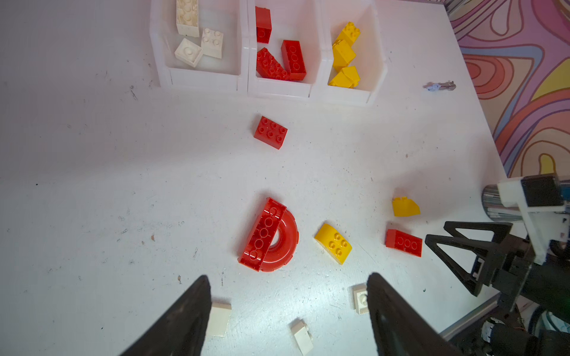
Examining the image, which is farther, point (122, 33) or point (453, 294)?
point (453, 294)

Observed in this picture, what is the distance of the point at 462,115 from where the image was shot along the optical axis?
510 millimetres

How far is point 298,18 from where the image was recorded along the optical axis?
38.3 cm

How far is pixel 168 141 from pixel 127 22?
0.632ft

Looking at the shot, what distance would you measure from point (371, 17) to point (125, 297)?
568 mm

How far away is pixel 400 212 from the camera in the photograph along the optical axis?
0.380 m

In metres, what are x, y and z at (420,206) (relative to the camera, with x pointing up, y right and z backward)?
(-0.062, 0.280, -0.415)

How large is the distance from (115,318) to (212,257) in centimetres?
12.4

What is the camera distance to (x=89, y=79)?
282 millimetres

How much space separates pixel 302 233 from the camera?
332 millimetres

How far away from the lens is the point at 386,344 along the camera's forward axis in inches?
3.07

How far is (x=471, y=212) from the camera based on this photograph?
456 millimetres

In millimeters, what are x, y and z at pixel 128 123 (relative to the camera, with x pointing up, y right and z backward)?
(70, -226, -287)

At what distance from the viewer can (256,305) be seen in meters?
0.292

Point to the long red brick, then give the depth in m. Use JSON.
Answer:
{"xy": [403, 243], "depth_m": 0.363}

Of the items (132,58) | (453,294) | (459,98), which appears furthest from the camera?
(459,98)

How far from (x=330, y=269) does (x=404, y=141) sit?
301mm

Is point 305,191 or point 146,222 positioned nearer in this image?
point 146,222
